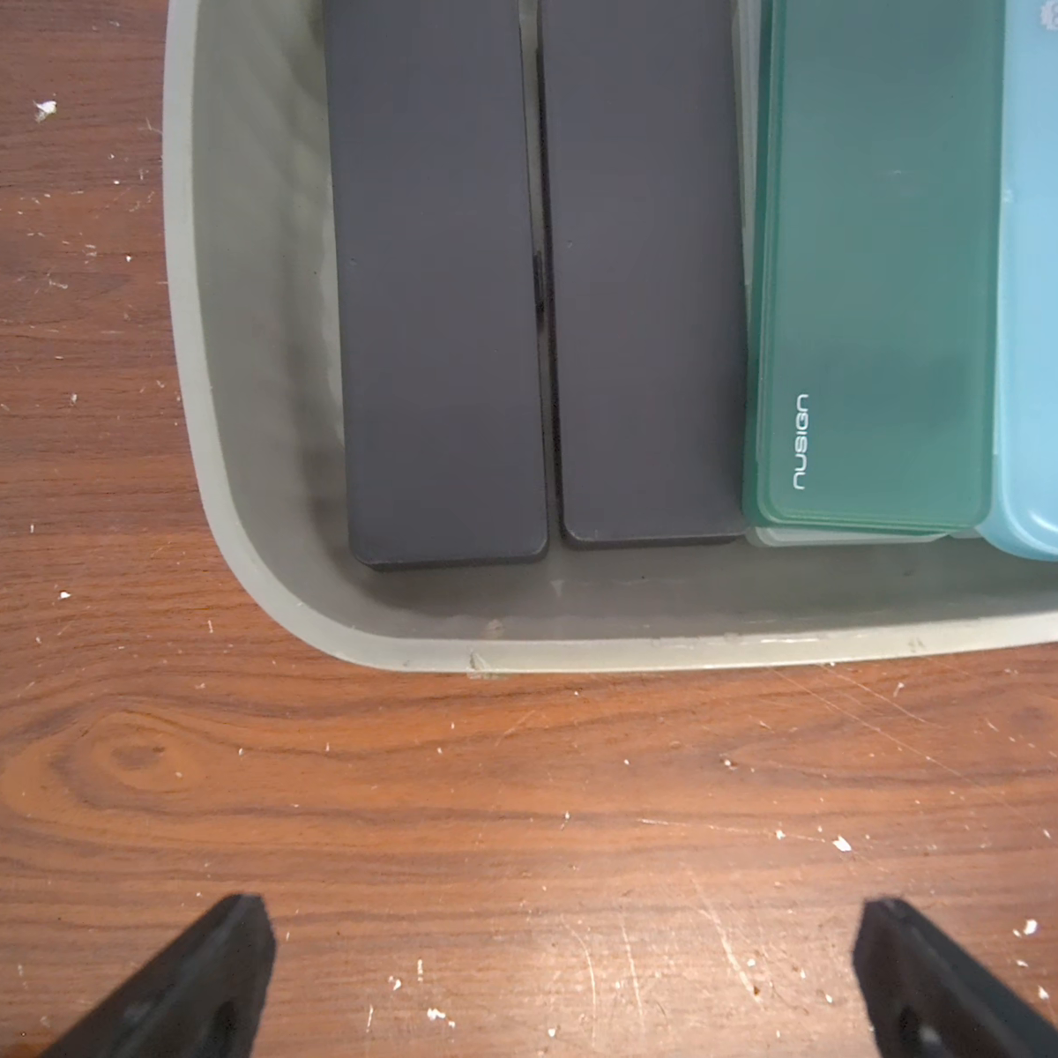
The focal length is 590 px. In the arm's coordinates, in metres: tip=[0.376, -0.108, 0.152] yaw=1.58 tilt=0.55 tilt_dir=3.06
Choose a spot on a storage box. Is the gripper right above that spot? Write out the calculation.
Storage box: at (630, 643)
Going straight down, the gripper lands at: (541, 724)
Gap right in the picture: about 0.024 m
Gap up in the picture: about 0.033 m
Picture right, in the arm's axes = (cos(yaw), sin(yaw)) = (cos(1.58), sin(1.58)) = (-0.009, 1.000)
Picture up, in the arm's axes = (-sin(yaw), cos(yaw)) = (-1.000, -0.009)
Move = gap right * picture right + gap up * picture up = 0.024 * (-0.009, 1.000) + 0.033 * (-1.000, -0.009) = (-0.033, 0.024) m
Target = tip + move = (0.376, -0.108) + (-0.033, 0.024) = (0.343, -0.084) m
Length of the move = sqrt((-0.033)^2 + 0.024^2) = 0.041 m
Lined up (within 0.02 m)? 0.041 >= 0.02, so no
